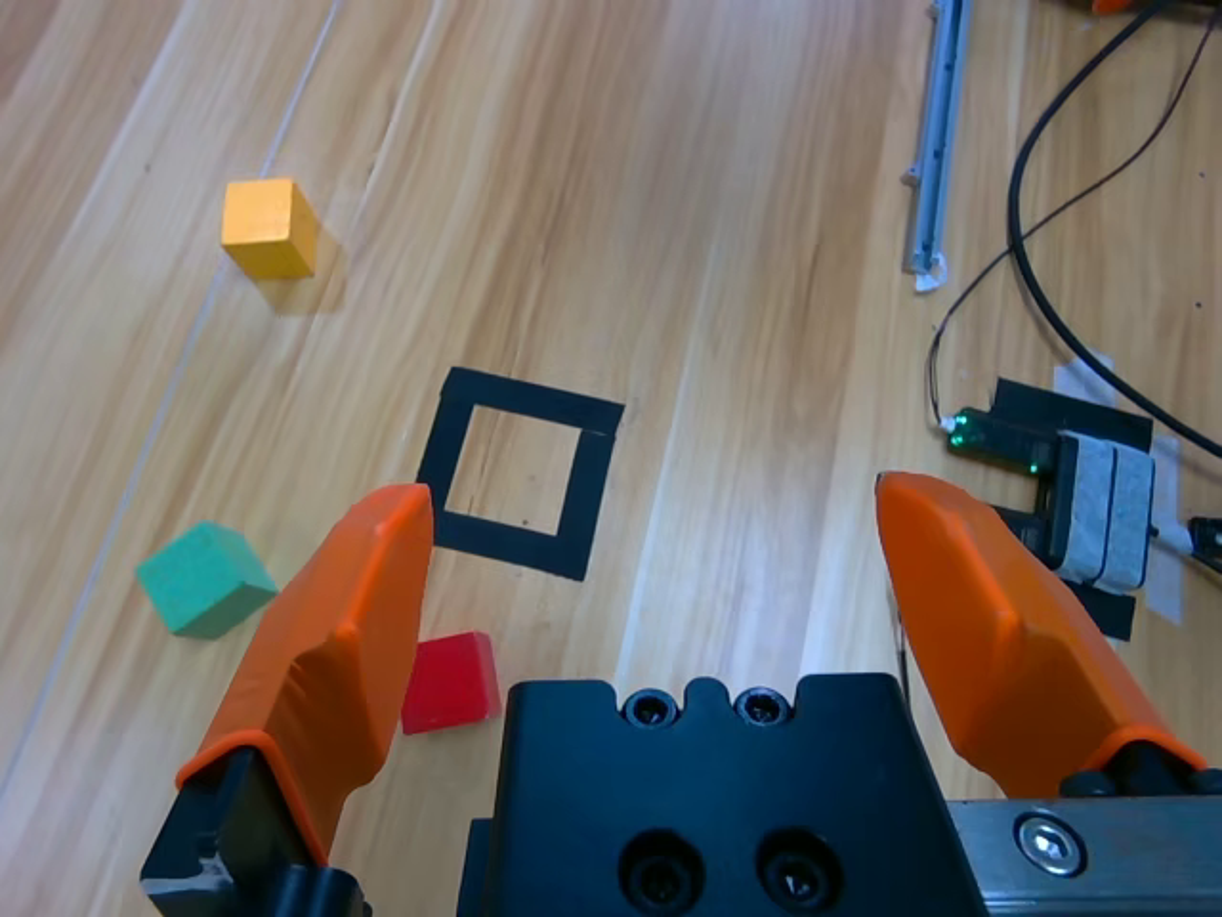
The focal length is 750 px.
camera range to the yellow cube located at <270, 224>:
16.2 inches.
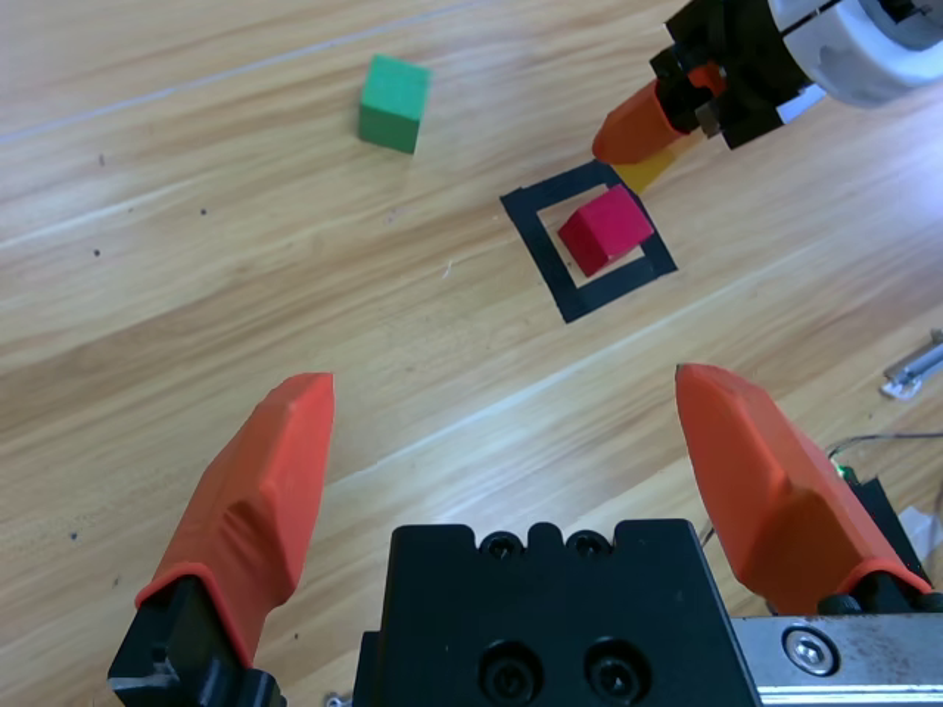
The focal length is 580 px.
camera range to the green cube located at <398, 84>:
14.7 inches.
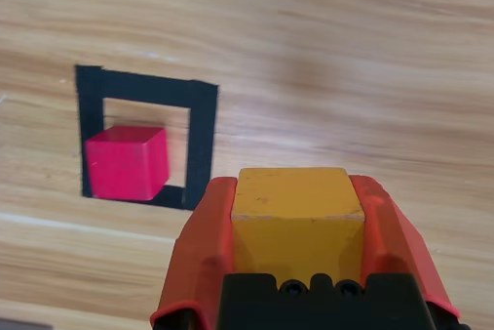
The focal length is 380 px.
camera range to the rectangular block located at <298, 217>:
4.3 inches.
